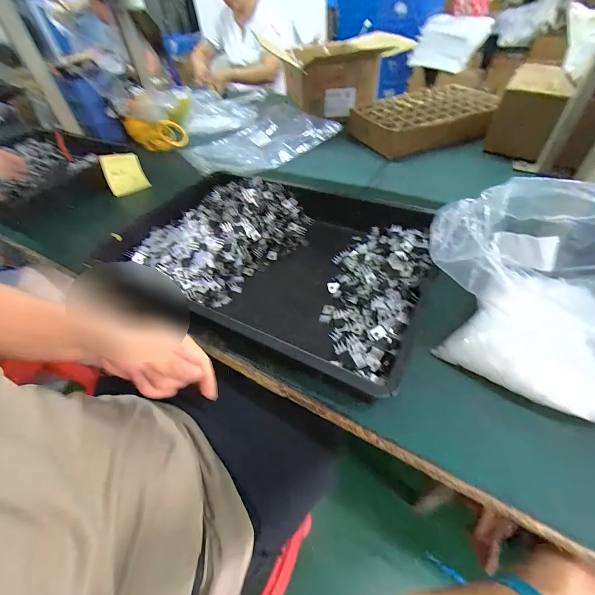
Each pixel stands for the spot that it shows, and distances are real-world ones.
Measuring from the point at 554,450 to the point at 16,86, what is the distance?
8.700 feet

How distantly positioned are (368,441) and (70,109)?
55.19 inches

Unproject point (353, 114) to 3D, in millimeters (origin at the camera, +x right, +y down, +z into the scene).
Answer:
(187, -607, 1018)

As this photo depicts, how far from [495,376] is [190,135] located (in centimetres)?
124.8

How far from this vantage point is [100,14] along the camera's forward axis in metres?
1.945

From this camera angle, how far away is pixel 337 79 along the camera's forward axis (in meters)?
1.113

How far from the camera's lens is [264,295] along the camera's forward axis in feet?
1.741

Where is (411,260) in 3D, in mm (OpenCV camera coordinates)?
(184, -59, 495)

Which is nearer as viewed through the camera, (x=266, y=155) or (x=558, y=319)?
(x=558, y=319)

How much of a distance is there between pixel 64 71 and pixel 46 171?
352 mm

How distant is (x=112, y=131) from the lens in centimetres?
110.8

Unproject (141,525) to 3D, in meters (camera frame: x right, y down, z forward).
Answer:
(-0.149, 0.219, 0.294)

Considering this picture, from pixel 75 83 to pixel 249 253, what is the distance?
1032mm

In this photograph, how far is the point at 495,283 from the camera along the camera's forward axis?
0.378m

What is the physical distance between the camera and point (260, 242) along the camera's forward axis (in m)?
0.581

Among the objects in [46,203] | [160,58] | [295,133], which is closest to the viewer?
[46,203]

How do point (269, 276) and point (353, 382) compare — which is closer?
point (353, 382)

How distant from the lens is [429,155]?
2.840 feet

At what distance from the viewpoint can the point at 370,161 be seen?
842 mm

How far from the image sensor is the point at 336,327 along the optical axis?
1.523 feet

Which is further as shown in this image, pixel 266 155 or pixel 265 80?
pixel 265 80

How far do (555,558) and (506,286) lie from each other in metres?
0.284

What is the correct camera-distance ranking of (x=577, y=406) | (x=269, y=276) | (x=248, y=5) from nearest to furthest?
(x=577, y=406), (x=269, y=276), (x=248, y=5)
